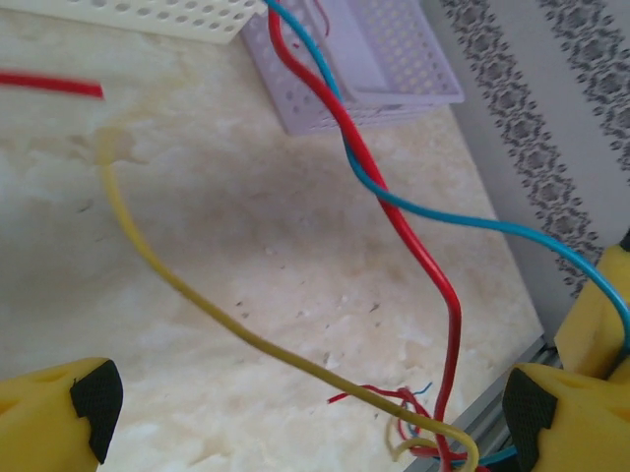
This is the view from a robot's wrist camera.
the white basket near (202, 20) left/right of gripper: left
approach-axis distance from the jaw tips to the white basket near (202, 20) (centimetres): 27
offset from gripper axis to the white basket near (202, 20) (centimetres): 9 to the left, 9 up
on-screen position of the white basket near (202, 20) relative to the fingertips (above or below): above
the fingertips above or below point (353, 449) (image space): above
